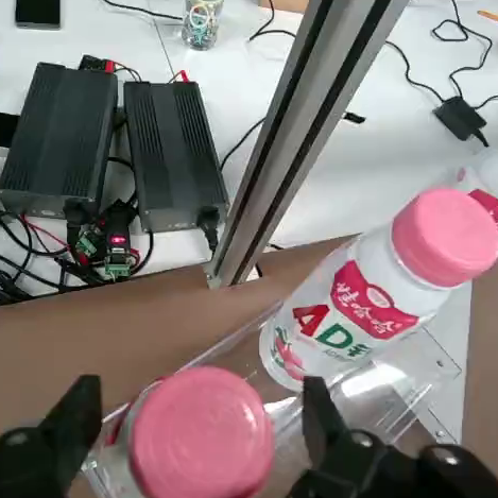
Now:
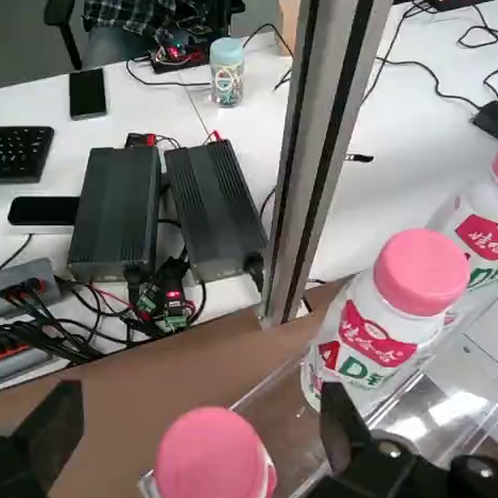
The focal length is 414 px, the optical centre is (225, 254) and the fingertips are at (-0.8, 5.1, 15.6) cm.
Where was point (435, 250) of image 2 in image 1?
[469, 214]
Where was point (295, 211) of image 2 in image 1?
[277, 163]
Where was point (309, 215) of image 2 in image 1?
[291, 169]
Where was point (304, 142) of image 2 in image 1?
[305, 92]
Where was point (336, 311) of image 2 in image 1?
[325, 273]
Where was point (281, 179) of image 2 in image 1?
[267, 129]
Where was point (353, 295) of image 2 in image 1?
[356, 256]
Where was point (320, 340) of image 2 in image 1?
[296, 303]
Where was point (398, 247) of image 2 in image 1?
[430, 206]
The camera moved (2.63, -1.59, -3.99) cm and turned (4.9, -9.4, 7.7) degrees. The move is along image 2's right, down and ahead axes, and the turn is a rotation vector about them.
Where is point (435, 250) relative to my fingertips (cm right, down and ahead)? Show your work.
Match in image 1: (469, 214)
Lens distortion: small
With the camera's turn undone = (469, 214) rotated by (-4.9, 9.4, -7.7) degrees = (562, 206)
Disparity in x = 562 − 435 = 127 px
Pixels from centre = 562 − 225 = 337 px
Depth = (focal length × move right − pixels from centre × move ahead) ÷ disparity = (414 × 2.63 − 337 × (-3.99)) ÷ 127 = (1088.82 − (-1344.63)) ÷ 127 = 2433.45 ÷ 127 = 19.2 cm
Right of the camera = (x − centre x) × depth ÷ focal length = (435 − 225) × 19.2 ÷ 414 = 9.7 cm
Down from the camera = (y − centre y) × depth ÷ focal length = (250 − 254) × 19.2 ÷ 414 = -0.2 cm
From the fingertips = (right, down, depth) − fingertips = (9.7, -0.2, 19.2) − (-0.8, 5.1, 15.6) = (10.5, -5.3, 3.6) cm
If I closed now, would that point be between the fingertips? no
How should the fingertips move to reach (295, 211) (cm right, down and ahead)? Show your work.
Match in image 1: (277, 163)
Lens distortion: small
With the camera's turn undone = (277, 163) rotated by (-4.9, 9.4, -7.7) degrees = (336, 186)
Disparity in x = 336 − 295 = 41 px
Pixels from centre = 336 − 225 = 111 px
Depth = (focal length × move right − pixels from centre × move ahead) ÷ disparity = (414 × 2.63 − 111 × (-3.99)) ÷ 41 = (1088.82 − (-442.89)) ÷ 41 = 1531.71 ÷ 41 = 37.4 cm
Right of the camera = (x − centre x) × depth ÷ focal length = (295 − 225) × 37.4 ÷ 414 = 6.3 cm
Down from the camera = (y − centre y) × depth ÷ focal length = (211 − 254) × 37.4 ÷ 414 = -3.9 cm
From the fingertips = (right, down, depth) − fingertips = (6.3, -3.9, 37.4) − (-0.8, 5.1, 15.6) = (7.1, -9.0, 21.8) cm
If I closed now, would that point be between the fingertips? no
